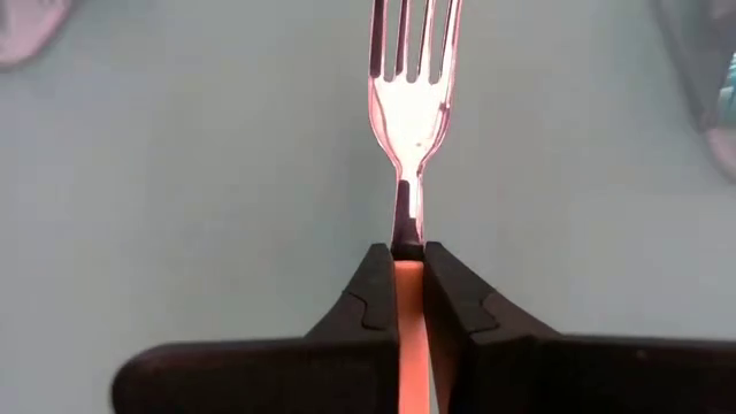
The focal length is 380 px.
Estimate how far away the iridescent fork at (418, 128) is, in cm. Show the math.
Physical size ≈ 2.0 cm
Endpoints: (372, 124), (445, 131)
Apparent size = √((445 - 372)² + (131 - 124)²) = 73 px
Depth = focal length × physical size / apparent size = 380 × 2.0 / 73 = 10.4 cm
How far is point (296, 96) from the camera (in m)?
0.149
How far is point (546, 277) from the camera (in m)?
0.155
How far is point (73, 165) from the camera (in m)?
0.143
